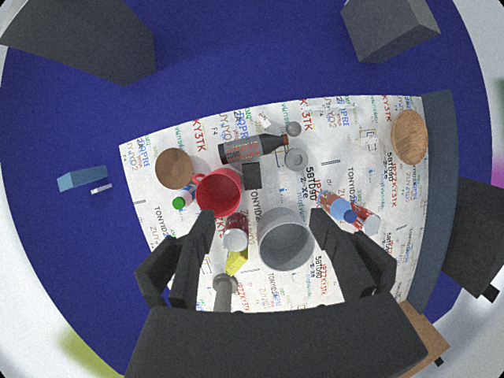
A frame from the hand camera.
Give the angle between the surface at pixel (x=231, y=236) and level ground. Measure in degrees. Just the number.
0
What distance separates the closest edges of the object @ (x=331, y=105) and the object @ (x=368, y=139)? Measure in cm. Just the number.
9.2
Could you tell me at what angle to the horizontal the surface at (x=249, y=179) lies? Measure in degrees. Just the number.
0
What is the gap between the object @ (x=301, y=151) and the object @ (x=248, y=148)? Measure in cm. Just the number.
1.7
